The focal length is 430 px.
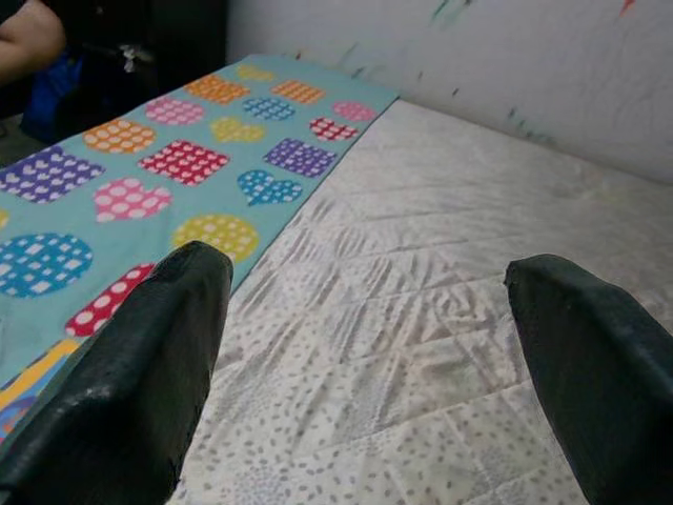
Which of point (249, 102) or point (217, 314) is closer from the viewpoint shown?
point (217, 314)

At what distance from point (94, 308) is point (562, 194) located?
3.324 feet

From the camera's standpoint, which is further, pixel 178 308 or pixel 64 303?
pixel 64 303

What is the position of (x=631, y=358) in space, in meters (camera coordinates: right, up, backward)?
(0.043, -0.016, -0.063)

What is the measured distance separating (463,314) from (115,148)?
69.4 cm

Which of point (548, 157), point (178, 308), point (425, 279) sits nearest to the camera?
point (178, 308)

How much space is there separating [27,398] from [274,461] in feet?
0.812

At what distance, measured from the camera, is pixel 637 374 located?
2.40 inches

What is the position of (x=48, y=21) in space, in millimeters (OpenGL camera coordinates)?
(-644, 505, -970)

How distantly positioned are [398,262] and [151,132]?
0.574m

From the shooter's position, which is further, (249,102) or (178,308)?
(249,102)

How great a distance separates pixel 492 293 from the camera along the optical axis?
0.695 meters

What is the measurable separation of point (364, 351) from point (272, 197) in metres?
0.359

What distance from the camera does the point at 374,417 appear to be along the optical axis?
486 mm

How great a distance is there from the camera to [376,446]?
45.9cm

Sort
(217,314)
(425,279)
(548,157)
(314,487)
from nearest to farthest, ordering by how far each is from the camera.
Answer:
(217,314) → (314,487) → (425,279) → (548,157)

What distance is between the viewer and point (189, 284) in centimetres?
7.4

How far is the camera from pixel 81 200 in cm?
68.8

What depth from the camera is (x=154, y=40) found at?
1138 millimetres

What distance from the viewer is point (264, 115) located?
1.039 metres

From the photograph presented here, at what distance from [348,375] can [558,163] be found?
0.983 meters

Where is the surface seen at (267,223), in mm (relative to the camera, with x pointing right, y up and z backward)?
(-115, 39, -726)

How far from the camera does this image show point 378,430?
0.474 meters
